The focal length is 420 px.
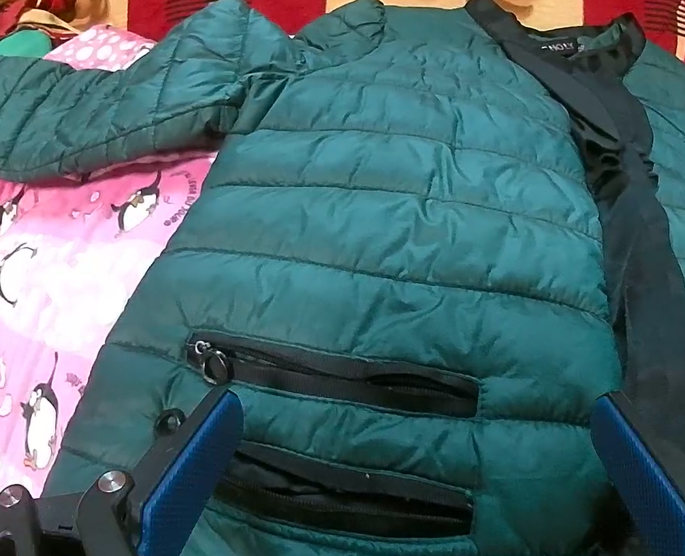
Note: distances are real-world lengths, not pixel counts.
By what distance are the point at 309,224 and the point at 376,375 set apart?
0.077m

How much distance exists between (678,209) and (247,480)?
0.862 feet

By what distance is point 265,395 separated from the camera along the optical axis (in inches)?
5.79

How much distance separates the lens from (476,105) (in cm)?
24.0

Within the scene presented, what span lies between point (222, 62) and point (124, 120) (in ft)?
0.250

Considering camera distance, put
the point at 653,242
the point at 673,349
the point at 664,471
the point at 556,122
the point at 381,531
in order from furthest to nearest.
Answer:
the point at 556,122, the point at 653,242, the point at 673,349, the point at 381,531, the point at 664,471

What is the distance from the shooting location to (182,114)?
228mm

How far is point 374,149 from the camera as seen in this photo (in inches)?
8.39

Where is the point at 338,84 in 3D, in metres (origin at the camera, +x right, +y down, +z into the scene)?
(-0.006, -0.123, 0.249)

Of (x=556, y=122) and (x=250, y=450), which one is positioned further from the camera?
(x=556, y=122)

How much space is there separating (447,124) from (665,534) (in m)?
0.225

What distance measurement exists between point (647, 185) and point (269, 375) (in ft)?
0.740

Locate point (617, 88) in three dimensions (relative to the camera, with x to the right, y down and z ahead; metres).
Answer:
(0.221, -0.162, 0.268)

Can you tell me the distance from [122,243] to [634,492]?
259 mm

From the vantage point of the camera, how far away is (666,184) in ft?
0.662

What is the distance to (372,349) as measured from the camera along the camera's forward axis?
0.152 m

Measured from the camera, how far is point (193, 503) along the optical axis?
0.083m

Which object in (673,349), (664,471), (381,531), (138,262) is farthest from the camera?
(138,262)

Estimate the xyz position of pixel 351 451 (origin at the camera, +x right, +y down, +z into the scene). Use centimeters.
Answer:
(0.1, 5.7, 13.2)

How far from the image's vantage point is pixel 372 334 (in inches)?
6.11

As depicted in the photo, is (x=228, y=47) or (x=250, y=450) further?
(x=228, y=47)

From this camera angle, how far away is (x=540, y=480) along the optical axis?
114 millimetres

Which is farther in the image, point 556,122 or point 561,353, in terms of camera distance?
point 556,122
